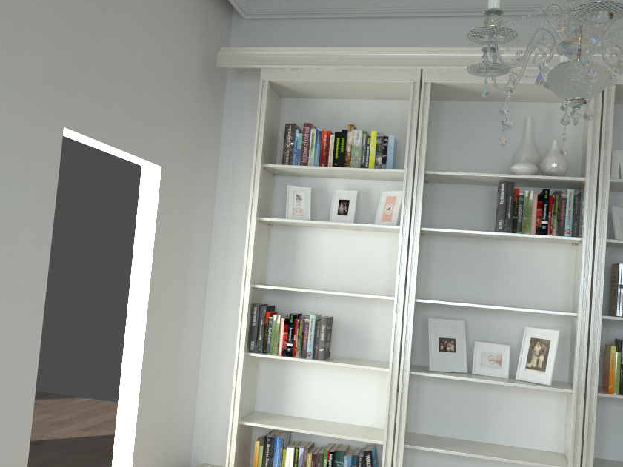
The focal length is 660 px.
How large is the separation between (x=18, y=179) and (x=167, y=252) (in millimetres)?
1330

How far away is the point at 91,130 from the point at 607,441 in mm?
3228

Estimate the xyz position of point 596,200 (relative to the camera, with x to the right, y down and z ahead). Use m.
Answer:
(1.53, -0.17, 3.53)

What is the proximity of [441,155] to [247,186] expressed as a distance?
1280mm

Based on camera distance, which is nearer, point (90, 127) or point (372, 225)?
point (90, 127)

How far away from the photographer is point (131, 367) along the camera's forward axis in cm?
355

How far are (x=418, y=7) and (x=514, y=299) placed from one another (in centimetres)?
191

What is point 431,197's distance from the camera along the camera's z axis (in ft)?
13.4

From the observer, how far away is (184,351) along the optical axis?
406 cm

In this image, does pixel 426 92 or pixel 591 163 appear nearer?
pixel 591 163

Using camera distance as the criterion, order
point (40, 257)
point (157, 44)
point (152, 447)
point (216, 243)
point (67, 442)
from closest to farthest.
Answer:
point (40, 257), point (157, 44), point (152, 447), point (216, 243), point (67, 442)

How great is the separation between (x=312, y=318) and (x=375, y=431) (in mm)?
786

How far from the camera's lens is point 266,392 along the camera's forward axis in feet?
13.8

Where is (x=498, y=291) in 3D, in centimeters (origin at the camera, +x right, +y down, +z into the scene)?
(112, 35, 393)

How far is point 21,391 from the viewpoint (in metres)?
2.58

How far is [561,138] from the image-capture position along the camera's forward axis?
12.9 feet

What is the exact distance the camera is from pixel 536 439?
382 centimetres

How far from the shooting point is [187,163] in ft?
12.9

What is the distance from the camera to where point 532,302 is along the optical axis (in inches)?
153

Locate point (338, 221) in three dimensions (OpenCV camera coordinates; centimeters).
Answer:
(17, -7, 406)

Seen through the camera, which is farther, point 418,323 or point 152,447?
point 418,323

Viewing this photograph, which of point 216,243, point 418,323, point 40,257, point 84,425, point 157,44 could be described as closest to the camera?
point 40,257

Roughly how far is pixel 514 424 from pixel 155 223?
7.79ft
